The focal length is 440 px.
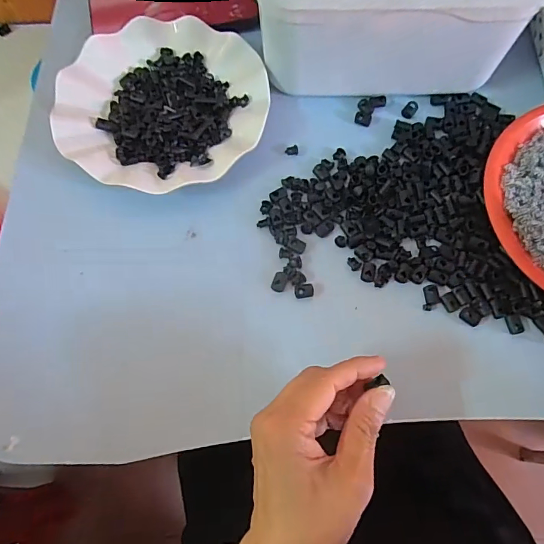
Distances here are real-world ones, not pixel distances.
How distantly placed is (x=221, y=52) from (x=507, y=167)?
0.28 metres

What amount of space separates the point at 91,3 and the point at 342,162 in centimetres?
29.9

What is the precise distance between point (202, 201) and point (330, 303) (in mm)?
136

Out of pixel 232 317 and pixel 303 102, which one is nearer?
pixel 232 317

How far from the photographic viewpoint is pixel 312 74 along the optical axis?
38.4 centimetres

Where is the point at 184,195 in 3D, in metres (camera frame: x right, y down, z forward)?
(-0.073, -0.064, 0.362)

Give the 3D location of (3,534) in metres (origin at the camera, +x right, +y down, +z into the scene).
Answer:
(-0.477, 0.467, 0.775)

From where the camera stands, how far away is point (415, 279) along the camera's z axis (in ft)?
1.15

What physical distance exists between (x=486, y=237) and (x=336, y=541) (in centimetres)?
25.1

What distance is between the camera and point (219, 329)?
0.34 metres

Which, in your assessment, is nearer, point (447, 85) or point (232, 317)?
point (232, 317)

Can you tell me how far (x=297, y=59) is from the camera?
0.36 meters

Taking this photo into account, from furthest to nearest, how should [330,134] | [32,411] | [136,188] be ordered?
[330,134] > [136,188] > [32,411]

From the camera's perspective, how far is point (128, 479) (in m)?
0.96

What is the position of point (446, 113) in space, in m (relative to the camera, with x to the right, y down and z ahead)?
(0.161, -0.146, 0.401)

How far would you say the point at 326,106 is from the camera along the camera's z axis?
409 mm

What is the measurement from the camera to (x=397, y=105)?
0.41m

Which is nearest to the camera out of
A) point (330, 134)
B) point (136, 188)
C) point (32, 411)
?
point (32, 411)

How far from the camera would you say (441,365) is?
327 mm

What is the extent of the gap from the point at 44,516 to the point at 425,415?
2.679 ft

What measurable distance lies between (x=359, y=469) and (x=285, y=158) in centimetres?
25.9

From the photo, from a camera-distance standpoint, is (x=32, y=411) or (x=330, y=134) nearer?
(x=32, y=411)

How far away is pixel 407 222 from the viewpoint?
0.36 metres
